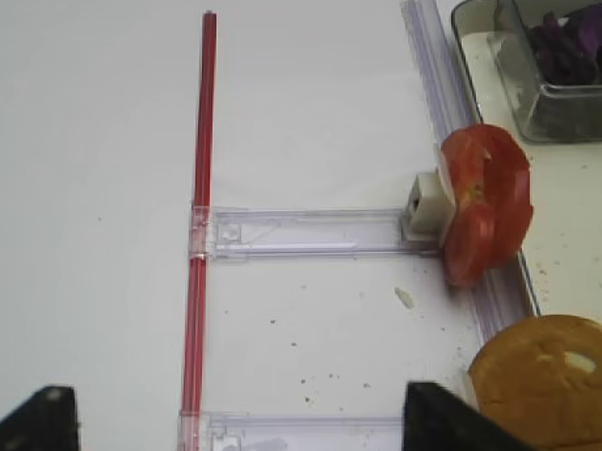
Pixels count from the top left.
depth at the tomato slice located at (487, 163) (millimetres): 358
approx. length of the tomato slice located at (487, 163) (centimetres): 8.3
